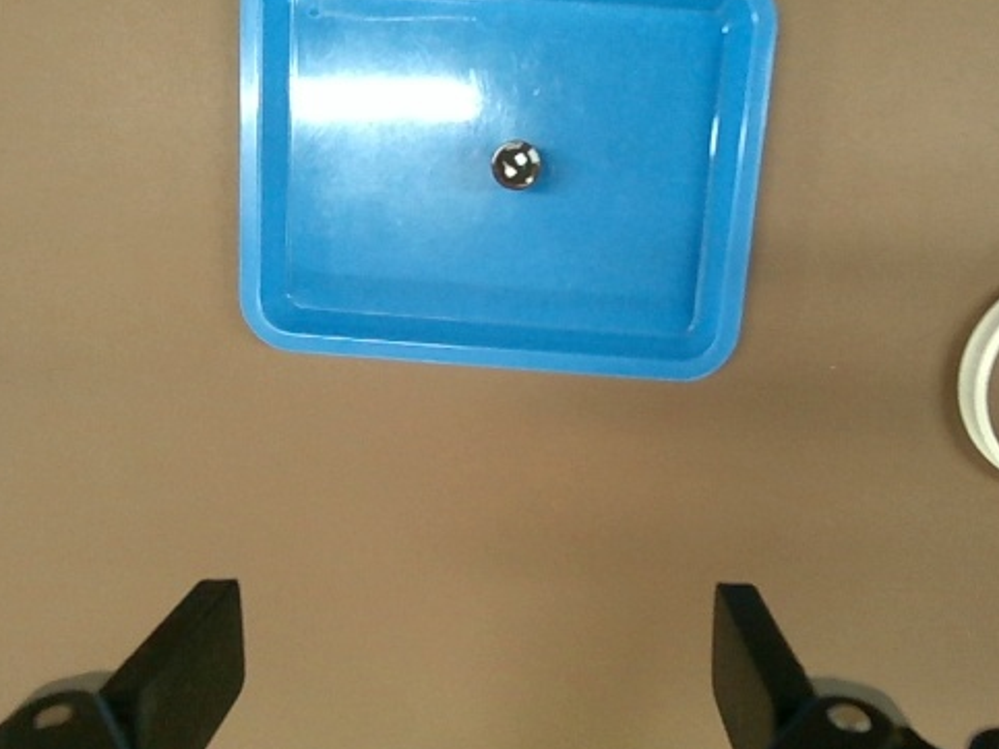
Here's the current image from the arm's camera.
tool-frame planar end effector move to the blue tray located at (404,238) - left 0.075 m, then up 0.087 m
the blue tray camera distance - 0.550 m
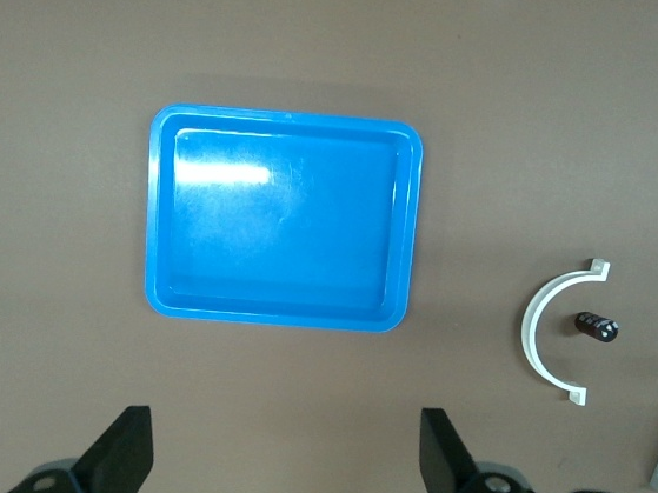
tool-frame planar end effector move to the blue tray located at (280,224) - left 0.034 m, then up 0.073 m
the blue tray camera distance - 0.593 m
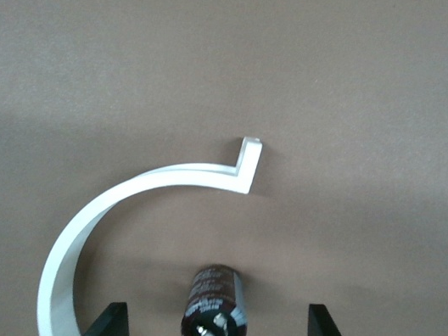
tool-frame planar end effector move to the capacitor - left 0.000 m, then up 0.011 m
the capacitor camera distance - 0.142 m
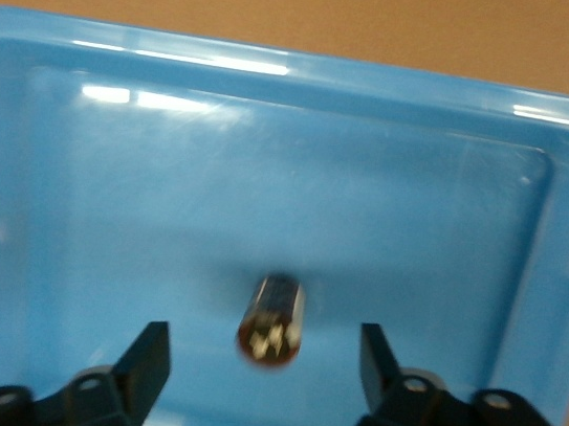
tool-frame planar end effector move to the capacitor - right 0.002 m, then up 0.003 m
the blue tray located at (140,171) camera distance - 0.224 m
